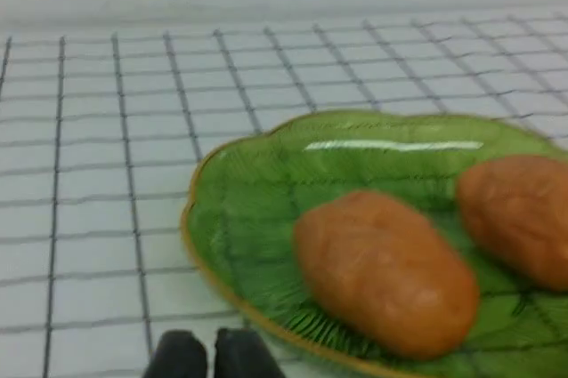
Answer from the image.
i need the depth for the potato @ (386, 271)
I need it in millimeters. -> approx. 338 millimeters
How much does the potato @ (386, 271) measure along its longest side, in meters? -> approx. 0.087 meters
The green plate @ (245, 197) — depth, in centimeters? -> approx. 46.2 centimeters
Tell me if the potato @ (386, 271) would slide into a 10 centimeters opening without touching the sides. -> yes
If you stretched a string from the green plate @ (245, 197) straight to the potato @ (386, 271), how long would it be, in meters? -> approx. 0.138 meters
